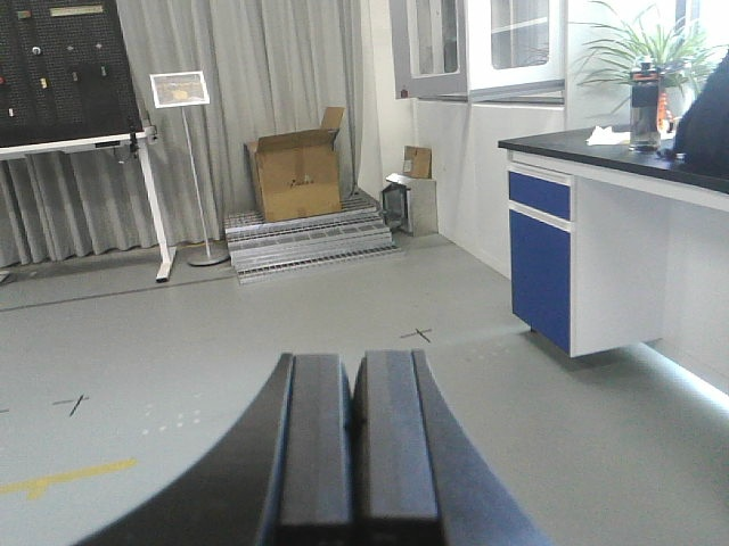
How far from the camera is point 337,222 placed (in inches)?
141.55

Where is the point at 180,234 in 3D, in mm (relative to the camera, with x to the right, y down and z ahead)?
(-1211, -91, 3980)

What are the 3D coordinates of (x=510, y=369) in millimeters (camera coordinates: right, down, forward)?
(561, 431, 1998)

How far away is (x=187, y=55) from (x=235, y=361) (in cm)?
230.3

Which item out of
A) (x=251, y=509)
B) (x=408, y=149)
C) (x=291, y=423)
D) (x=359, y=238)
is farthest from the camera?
(x=408, y=149)

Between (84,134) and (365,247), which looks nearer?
(84,134)

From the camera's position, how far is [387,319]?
98.44 inches

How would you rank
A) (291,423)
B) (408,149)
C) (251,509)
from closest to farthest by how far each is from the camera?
(251,509)
(291,423)
(408,149)

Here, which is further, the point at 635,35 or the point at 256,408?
the point at 635,35

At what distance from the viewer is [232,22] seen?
3.72 metres

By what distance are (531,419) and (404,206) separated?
2226mm

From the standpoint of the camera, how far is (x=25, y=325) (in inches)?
110.89

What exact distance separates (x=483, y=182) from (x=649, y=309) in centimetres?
124.4

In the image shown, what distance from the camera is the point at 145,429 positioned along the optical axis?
184.2 centimetres

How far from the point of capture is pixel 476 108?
2897 mm

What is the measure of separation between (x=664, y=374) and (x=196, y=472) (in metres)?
2.11

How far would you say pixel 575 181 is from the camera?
170.5cm

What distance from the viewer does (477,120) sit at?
9.578 ft

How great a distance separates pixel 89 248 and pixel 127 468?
8.400 ft

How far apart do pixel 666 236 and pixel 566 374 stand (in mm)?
560

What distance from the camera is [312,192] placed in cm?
354.1

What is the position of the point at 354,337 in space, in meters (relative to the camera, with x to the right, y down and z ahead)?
(0.011, 0.375, 2.348)

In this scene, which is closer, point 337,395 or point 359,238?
point 337,395
